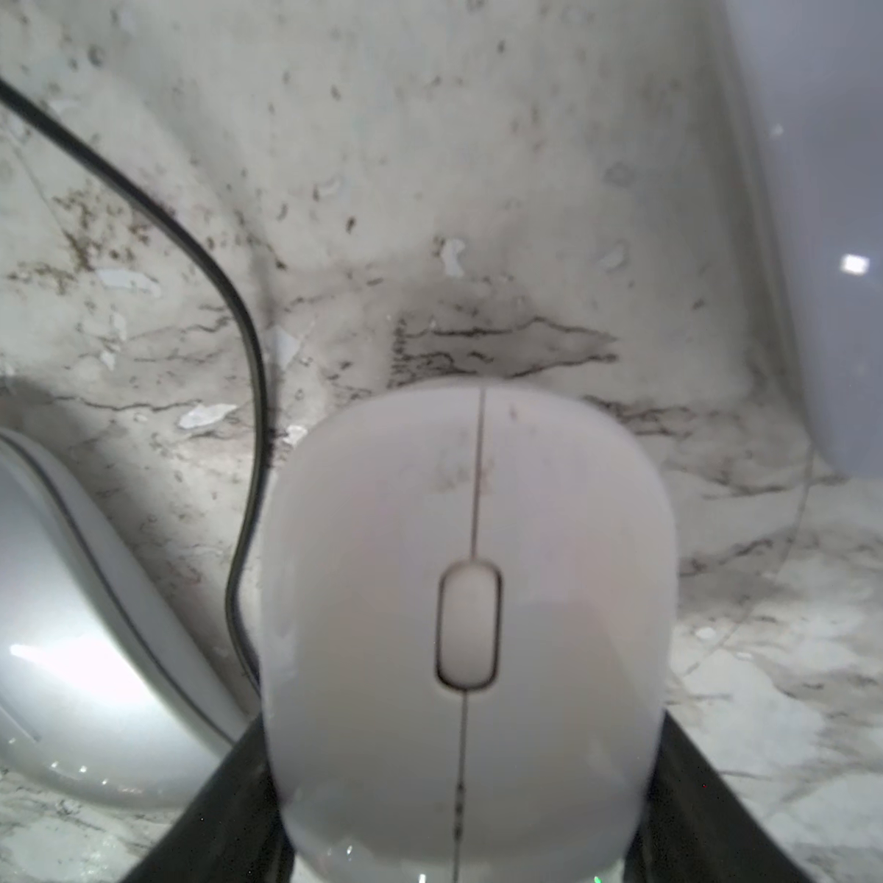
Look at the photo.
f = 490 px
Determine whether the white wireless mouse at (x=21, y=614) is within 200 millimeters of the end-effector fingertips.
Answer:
Yes.
